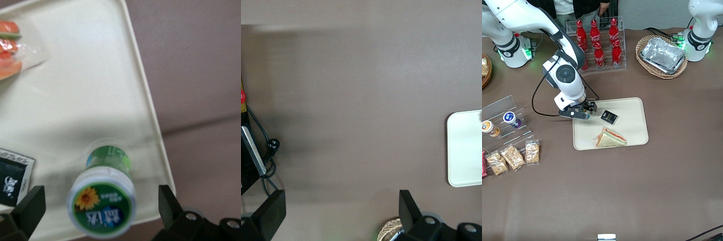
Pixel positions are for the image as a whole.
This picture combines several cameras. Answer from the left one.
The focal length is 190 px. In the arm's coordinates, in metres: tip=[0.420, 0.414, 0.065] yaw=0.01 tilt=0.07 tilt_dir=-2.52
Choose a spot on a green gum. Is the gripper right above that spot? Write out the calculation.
Green gum: pixel (102, 200)
Where the gripper would land: (103, 187)
Offset right in the image ≈ 0.000 m
Offset up in the image ≈ -0.005 m
Image right, in the arm's axes = (cos(yaw), sin(yaw)) = (cos(0.01), sin(0.01)) = (1.000, 0.010)
Image up, in the arm's axes = (-sin(yaw), cos(yaw)) = (-0.010, 1.000)
Move = offset right * image right + offset up * image up = 0.000 * (1.000, 0.010) + (-0.005) * (-0.010, 1.000) = (0.000, -0.005) m
New position = tip + move = (0.420, 0.414) + (0.000, -0.005) = (0.420, 0.409) m
Length of the move = sqrt(0.000^2 + (-0.005)^2) = 0.005 m
Lined up (within 0.02 m)? 0.005 < 0.02, so yes
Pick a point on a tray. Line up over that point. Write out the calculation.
Tray: pixel (94, 96)
Where the gripper would land: (103, 187)
Offset right in the image ≈ -0.017 m
Offset up in the image ≈ 0.070 m
Image right, in the arm's axes = (cos(yaw), sin(yaw)) = (cos(0.01), sin(0.01)) = (1.000, 0.010)
Image up, in the arm's axes = (-sin(yaw), cos(yaw)) = (-0.010, 1.000)
Move = offset right * image right + offset up * image up = -0.017 * (1.000, 0.010) + 0.070 * (-0.010, 1.000) = (-0.018, 0.070) m
New position = tip + move = (0.420, 0.414) + (-0.018, 0.070) = (0.402, 0.484) m
Length of the move = sqrt((-0.018)^2 + 0.070^2) = 0.072 m
Lined up before the move (within 0.02 m)? 0.072 >= 0.02, so no
